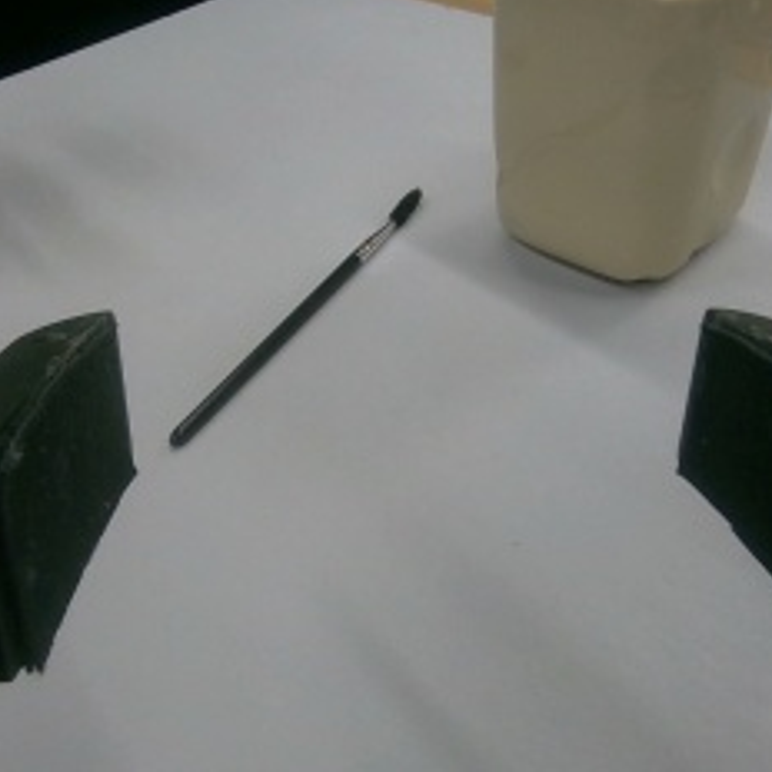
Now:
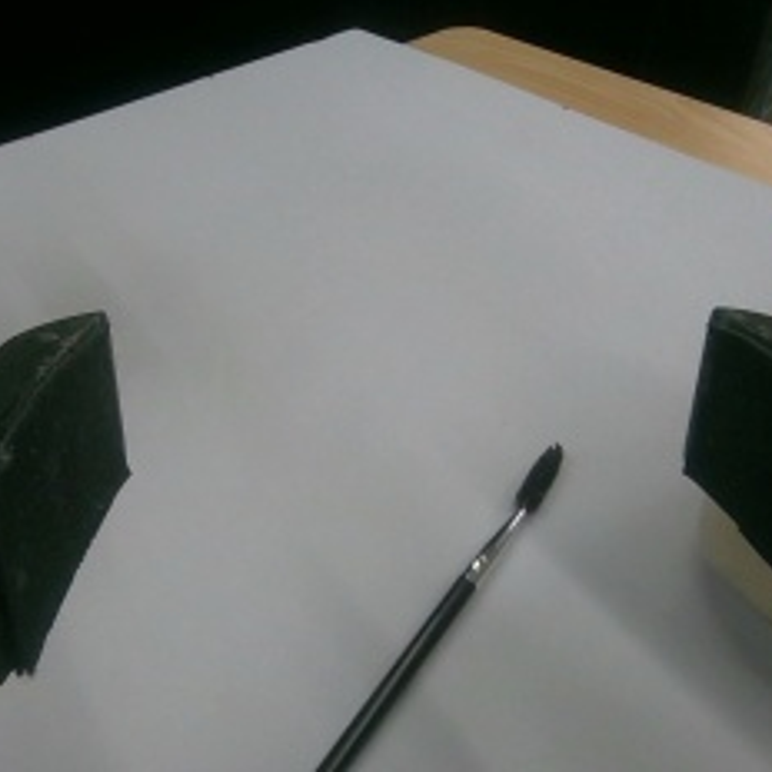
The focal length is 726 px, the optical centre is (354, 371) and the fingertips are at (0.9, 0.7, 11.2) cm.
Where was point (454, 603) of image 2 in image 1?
[346, 270]
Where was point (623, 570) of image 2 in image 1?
[464, 249]
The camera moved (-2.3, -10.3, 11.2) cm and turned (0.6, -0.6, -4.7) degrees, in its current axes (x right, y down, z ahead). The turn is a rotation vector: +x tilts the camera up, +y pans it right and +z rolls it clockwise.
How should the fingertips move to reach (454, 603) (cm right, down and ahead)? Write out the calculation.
In image 1: (346, 270)
Lens distortion: small
Corrected for the turn = (346, 270) rotated by (-0.6, 0.6, 4.7) degrees = (362, 278)
Shift in y = 278 - 603 = -325 px
Pixels from centre = 278 - 371 = -93 px
Depth = (focal length * move down - pixels from centre * move ahead) / shift = (726 * (-10.3) - (-93) * 11.2) / (-325) = (-7477.8 - (-1041.6)) / (-325) = -6436.2 / (-325) = 19.8 cm
Right of the camera = (x - centre x) * depth / focal length = (454 - 354) * 19.8 / 726 = 2.7 cm
Down from the camera = (y - centre y) * depth / focal length = (603 - 371) * 19.8 / 726 = 6.3 cm
From the fingertips = (right, down, depth) - fingertips = (2.7, 6.3, 19.8) - (0.9, 0.7, 11.2) = (1.8, 5.6, 8.6) cm
Between the fingers? no
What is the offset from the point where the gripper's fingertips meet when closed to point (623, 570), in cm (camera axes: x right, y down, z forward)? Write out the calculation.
In image 1: (464, 249)
Lens distortion: small
Corrected for the turn = (464, 249) rotated by (-0.6, 0.6, 4.7) degrees = (481, 266)
Shift in y = 266 - 570 = -304 px
Pixels from centre = 266 - 371 = -105 px
Depth = (focal length * move down - pixels from centre * move ahead) / shift = (726 * (-10.3) - (-105) * 11.2) / (-304) = (-7477.8 - (-1176)) / (-304) = -6301.8 / (-304) = 20.7 cm
Right of the camera = (x - centre x) * depth / focal length = (623 - 354) * 20.7 / 726 = 7.7 cm
Down from the camera = (y - centre y) * depth / focal length = (570 - 371) * 20.7 / 726 = 5.7 cm
From the fingertips = (right, down, depth) - fingertips = (7.7, 5.7, 20.7) - (0.9, 0.7, 11.2) = (6.8, 5.0, 9.5) cm
Between the fingers? no
